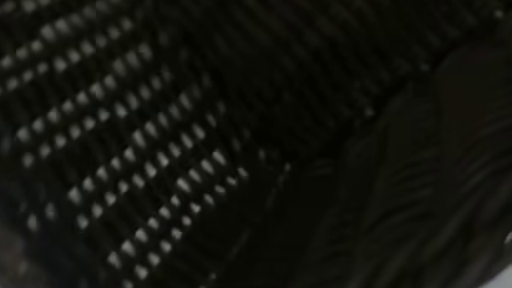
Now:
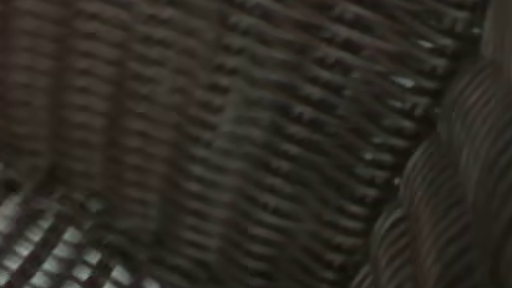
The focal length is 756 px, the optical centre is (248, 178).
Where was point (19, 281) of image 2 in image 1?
[54, 12]
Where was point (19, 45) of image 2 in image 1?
out of view
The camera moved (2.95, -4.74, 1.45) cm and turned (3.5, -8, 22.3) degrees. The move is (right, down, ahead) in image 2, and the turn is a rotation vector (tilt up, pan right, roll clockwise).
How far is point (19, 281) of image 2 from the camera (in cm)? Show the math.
Same point in image 1: (54, 12)
Lens distortion: small
Corrected for the turn = (54, 12) rotated by (-3.5, 8, -22.3) degrees = (125, 126)
Shift in y = 126 - 281 = -155 px
Pixels from centre = 126 - 178 = -52 px
Depth = (focal length * move down - pixels from centre * move ahead) / shift = (756 * (-4.74) - (-52) * 1.45) / (-155) = (-3583.44 - (-75.4)) / (-155) = -3508.04 / (-155) = 22.6 cm
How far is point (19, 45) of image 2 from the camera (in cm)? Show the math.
Same point in image 1: out of view, so can't triangulate
Depth: about 24.8 cm
